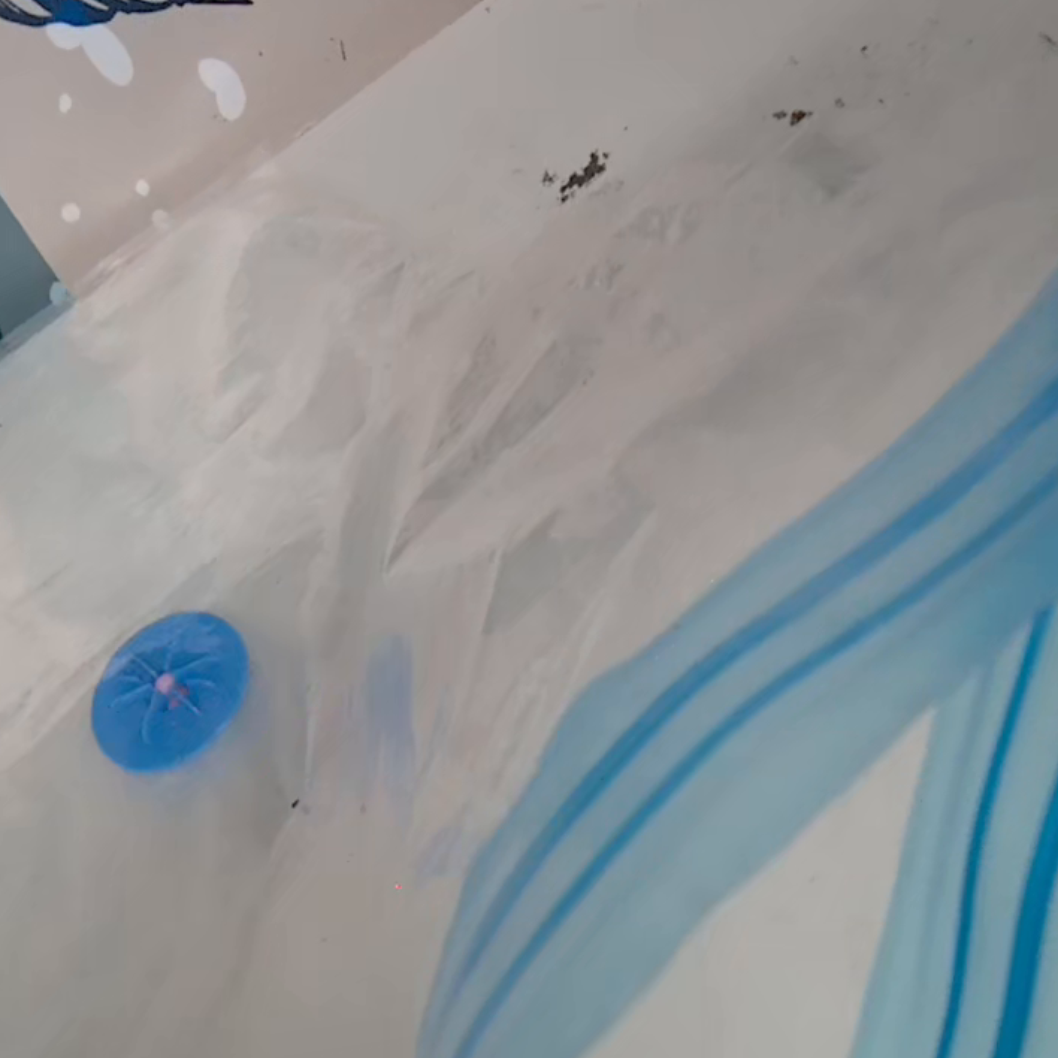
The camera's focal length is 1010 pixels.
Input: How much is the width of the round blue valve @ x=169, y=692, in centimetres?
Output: Approx. 6 centimetres
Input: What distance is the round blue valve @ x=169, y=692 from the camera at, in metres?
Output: Approx. 0.33 metres
